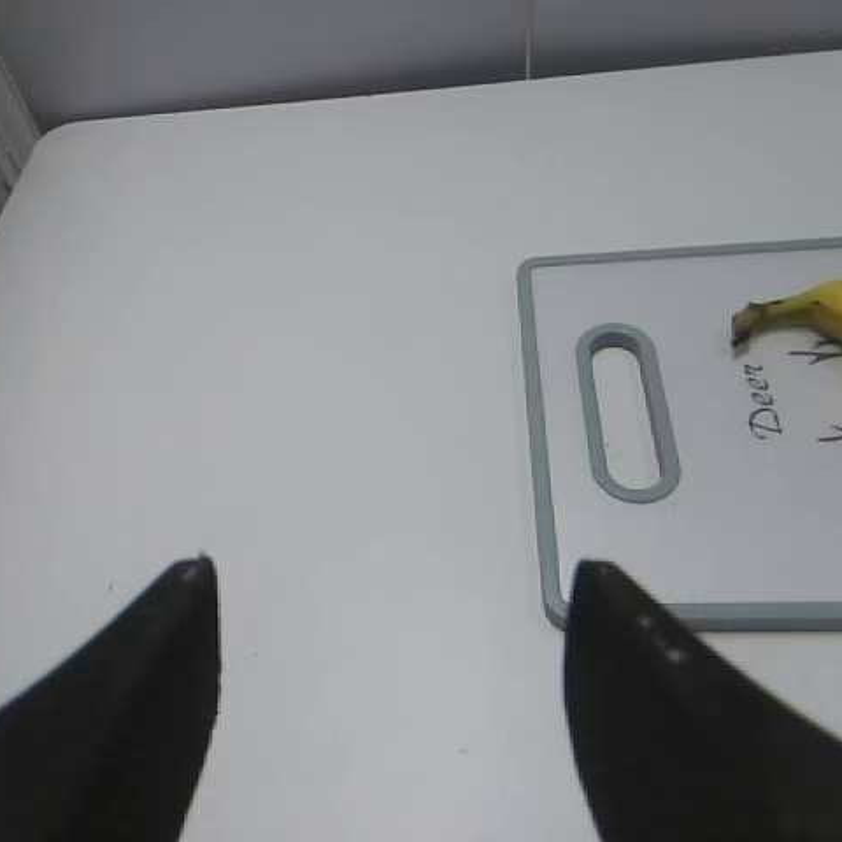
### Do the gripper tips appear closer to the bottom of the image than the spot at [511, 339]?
yes

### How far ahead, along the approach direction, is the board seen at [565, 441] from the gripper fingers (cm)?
29.2 cm

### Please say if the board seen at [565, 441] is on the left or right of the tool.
right

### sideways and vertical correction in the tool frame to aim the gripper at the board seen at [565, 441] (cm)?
right: 9.1 cm and down: 9.8 cm

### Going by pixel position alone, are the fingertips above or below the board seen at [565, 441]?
below

